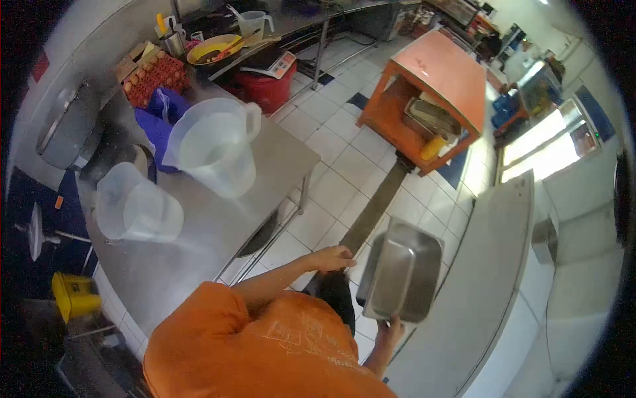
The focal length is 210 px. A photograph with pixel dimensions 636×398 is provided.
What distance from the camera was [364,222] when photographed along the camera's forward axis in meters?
1.528

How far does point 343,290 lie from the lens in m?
1.251

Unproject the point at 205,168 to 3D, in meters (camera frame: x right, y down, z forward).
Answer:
(-0.272, -0.069, 0.434)

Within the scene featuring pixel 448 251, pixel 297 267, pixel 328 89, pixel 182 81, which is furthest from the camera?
pixel 328 89

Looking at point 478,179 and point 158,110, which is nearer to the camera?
point 158,110

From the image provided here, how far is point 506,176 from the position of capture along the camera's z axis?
1.749 m

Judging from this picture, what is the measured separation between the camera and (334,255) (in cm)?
49.4

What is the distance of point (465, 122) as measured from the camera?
1027 millimetres

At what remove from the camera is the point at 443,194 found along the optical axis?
166.6 centimetres

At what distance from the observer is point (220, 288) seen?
34.1 cm

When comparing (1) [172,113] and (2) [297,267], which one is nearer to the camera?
(2) [297,267]

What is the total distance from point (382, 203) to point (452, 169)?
954 millimetres

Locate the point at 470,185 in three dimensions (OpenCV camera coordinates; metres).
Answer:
(1.708, -0.139, 1.831)

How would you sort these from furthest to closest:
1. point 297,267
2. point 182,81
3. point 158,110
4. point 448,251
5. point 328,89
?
1. point 328,89
2. point 448,251
3. point 182,81
4. point 158,110
5. point 297,267

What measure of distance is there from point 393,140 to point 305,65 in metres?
1.257

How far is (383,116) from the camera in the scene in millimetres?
1615

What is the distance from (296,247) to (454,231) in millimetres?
1429

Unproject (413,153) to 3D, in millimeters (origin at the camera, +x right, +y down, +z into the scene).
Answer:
(823, -384, 1623)

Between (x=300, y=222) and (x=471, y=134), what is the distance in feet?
4.475

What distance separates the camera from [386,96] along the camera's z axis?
1.698m

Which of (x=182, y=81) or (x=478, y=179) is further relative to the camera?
(x=478, y=179)

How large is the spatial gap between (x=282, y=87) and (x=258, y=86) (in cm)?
21.0

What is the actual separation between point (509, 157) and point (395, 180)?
6.802 feet
